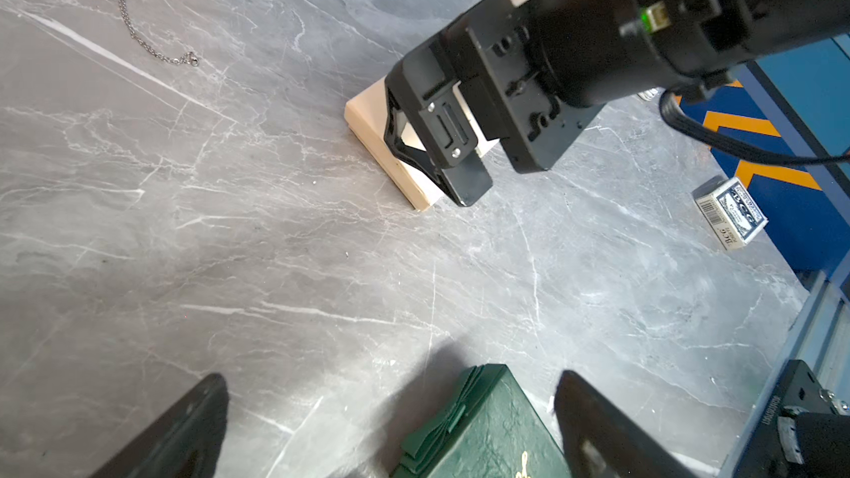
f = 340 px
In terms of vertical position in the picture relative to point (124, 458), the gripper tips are further up.
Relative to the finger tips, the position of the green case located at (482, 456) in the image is lower.
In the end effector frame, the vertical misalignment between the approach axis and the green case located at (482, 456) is 10.4 cm down.
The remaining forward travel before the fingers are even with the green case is 3.8 cm.
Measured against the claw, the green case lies right.
